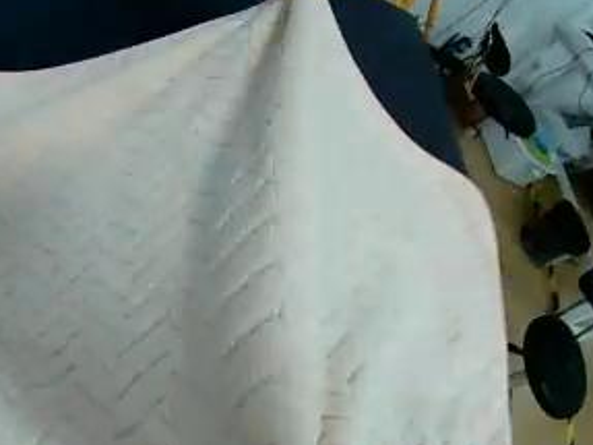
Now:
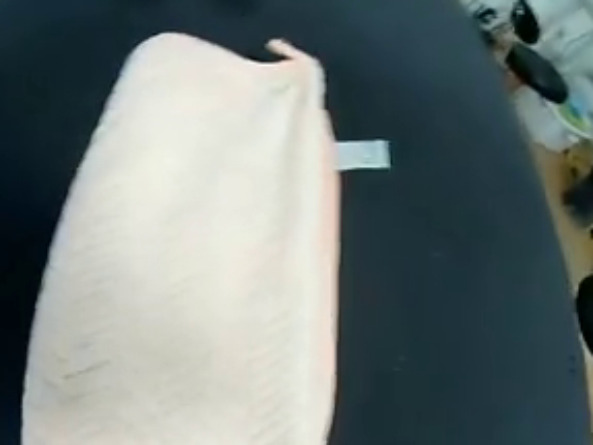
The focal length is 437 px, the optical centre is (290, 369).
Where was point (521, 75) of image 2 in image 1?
[487, 107]
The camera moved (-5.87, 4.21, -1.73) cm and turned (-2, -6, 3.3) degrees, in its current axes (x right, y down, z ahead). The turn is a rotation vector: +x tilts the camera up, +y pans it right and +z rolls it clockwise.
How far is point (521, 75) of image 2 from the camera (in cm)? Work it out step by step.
In image 1: (487, 107)
Lens distortion: too large to triangulate
Depth by eye ≈ 102.1 cm
